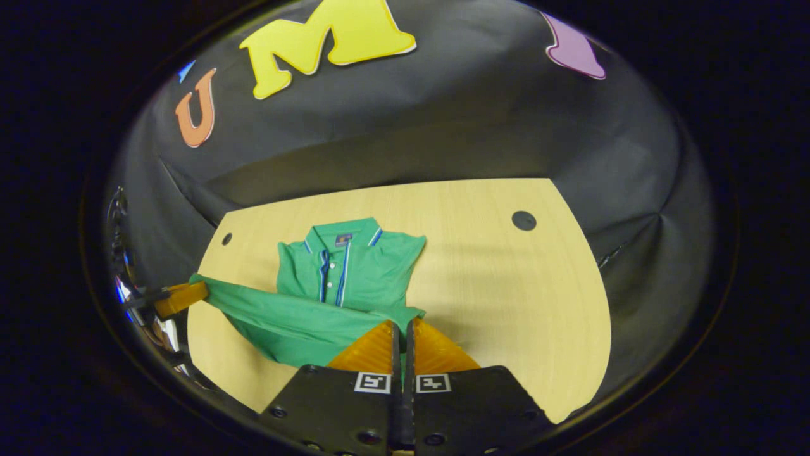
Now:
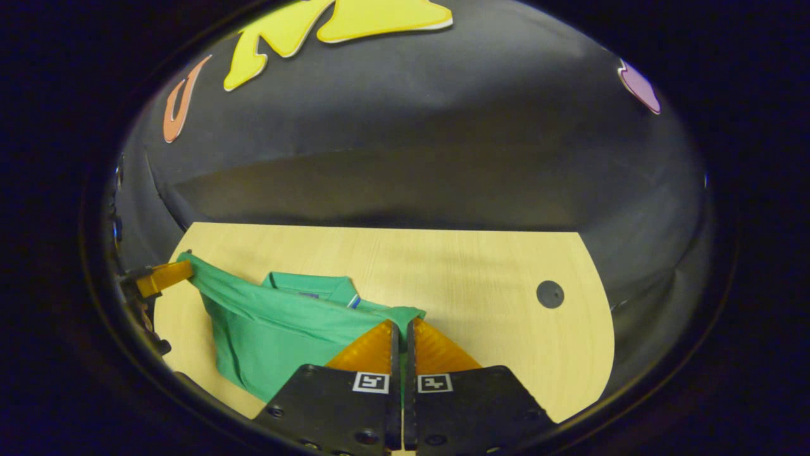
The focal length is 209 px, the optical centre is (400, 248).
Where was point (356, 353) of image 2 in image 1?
[357, 353]
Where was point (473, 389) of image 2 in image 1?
on the gripper
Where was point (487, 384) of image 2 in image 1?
on the gripper
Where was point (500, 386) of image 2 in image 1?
on the gripper
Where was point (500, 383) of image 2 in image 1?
on the gripper
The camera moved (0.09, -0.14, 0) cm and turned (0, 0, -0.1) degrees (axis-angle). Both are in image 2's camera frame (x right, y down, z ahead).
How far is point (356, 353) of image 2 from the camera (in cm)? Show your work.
Match in image 1: (357, 353)
Lens distortion: too large to triangulate
Estimated depth ≈ 9.5 cm
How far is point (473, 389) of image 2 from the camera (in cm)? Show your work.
Match in image 1: it moves with the camera, so can't triangulate
Estimated depth ≈ 5.7 cm
